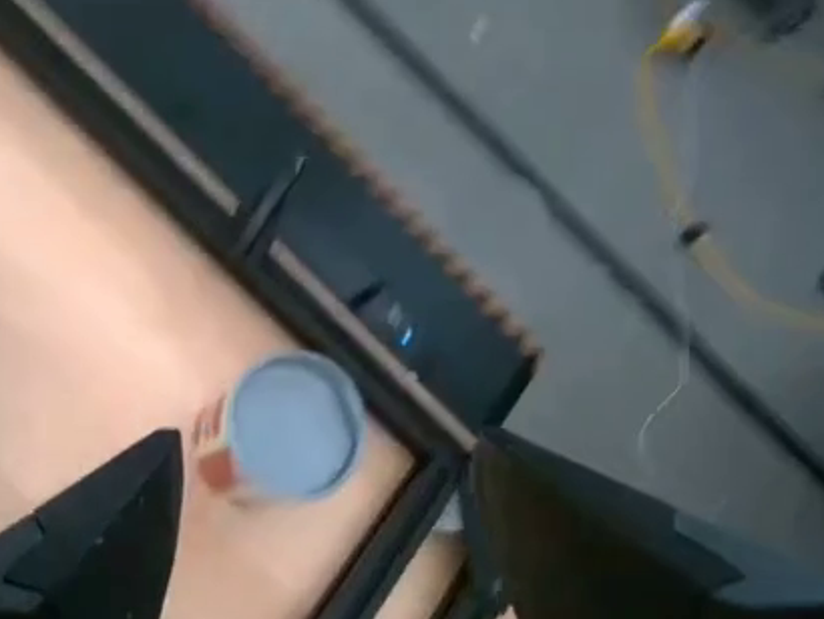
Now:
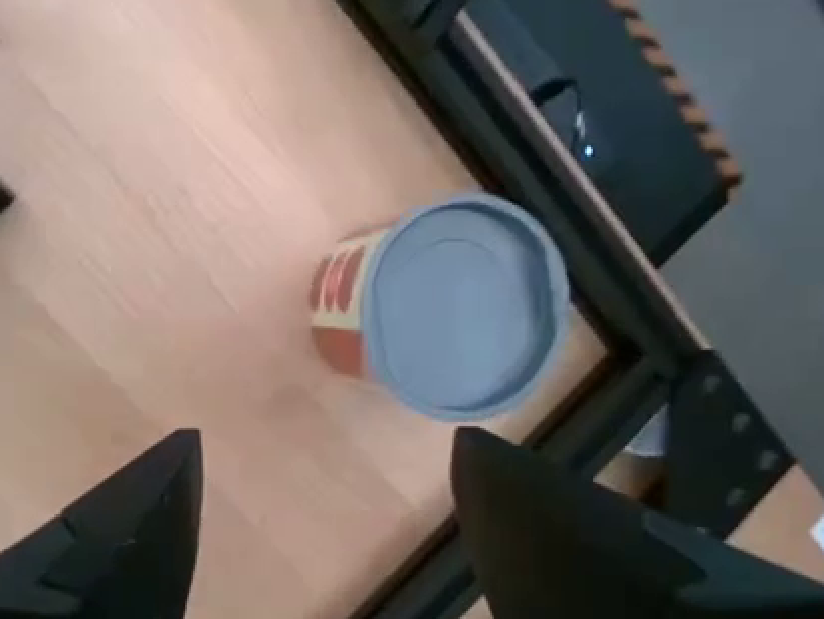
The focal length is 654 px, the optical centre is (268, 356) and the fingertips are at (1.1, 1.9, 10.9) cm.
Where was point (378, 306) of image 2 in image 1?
[239, 429]
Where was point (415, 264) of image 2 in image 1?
[259, 399]
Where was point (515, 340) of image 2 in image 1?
[335, 445]
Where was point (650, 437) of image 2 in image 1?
[451, 517]
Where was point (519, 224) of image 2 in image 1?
[324, 367]
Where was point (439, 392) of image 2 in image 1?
[288, 484]
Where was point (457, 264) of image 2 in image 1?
[286, 397]
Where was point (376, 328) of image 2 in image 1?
[239, 444]
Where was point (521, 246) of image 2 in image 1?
[327, 381]
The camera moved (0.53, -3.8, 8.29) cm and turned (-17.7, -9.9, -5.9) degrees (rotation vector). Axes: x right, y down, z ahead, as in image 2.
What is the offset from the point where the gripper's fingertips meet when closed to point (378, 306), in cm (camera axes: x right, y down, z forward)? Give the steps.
Match in image 1: (239, 429)
Lens distortion: small
Without the rotation = (239, 429) rotated by (17.7, 9.9, 5.9) degrees = (357, 227)
Parallax in y = 227 - 306 = -79 px
Pixels from centre = 227 - 356 = -129 px
Depth = (focal length × move down - pixels from centre × move ahead) / parallax = (654 × (-3.8) - (-129) × 8.29) / (-79) = (-2485.2 - (-1069.41)) / (-79) = -1415.79 / (-79) = 17.9 cm
Right of the camera = (x - centre x) × depth / focal length = (378 - 268) × 17.9 / 654 = 3.0 cm
Down from the camera = (y - centre y) × depth / focal length = (306 - 356) × 17.9 / 654 = -1.4 cm
From the fingertips = (right, down, depth) - fingertips = (3.0, -1.4, 17.9) - (1.1, 1.9, 10.9) = (1.9, -3.3, 7.0) cm
If I closed now, would that point be between the fingertips? no
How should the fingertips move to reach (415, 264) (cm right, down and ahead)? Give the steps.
Match in image 1: (259, 399)
Lens distortion: small
Without the rotation = (259, 399) rotated by (17.7, 9.9, 5.9) degrees = (381, 198)
Parallax in y = 198 - 264 = -66 px
Pixels from centre = 198 - 356 = -158 px
Depth = (focal length × move down - pixels from centre × move ahead) / parallax = (654 × (-3.8) - (-158) × 8.29) / (-66) = (-2485.2 - (-1309.82)) / (-66) = -1175.38 / (-66) = 17.8 cm
Right of the camera = (x - centre x) × depth / focal length = (415 - 268) × 17.8 / 654 = 4.0 cm
Down from the camera = (y - centre y) × depth / focal length = (264 - 356) × 17.8 / 654 = -2.5 cm
From the fingertips = (right, down, depth) - fingertips = (4.0, -2.5, 17.8) - (1.1, 1.9, 10.9) = (2.9, -4.4, 6.9) cm
If I closed now, would that point be between the fingertips? no
